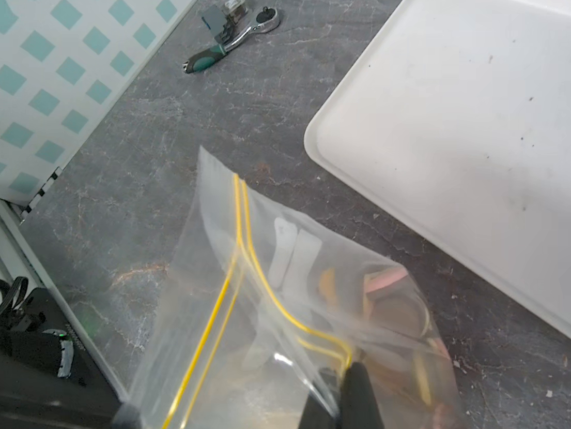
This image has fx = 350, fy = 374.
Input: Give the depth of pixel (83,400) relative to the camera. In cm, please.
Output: 11.9
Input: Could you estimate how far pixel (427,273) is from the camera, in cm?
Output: 29.5
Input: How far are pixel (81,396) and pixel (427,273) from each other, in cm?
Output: 25.7
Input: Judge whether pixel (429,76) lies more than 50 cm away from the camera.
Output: no
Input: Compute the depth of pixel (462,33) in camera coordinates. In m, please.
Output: 0.352
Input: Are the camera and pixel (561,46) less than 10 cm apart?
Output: no
